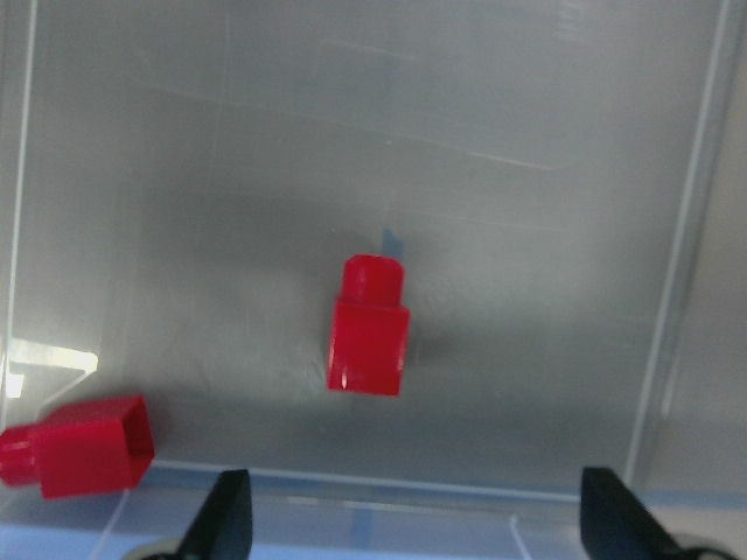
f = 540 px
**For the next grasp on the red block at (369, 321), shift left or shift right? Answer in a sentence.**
Pretty sure it's left.

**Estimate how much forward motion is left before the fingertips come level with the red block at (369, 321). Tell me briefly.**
Estimated 7.1 centimetres.

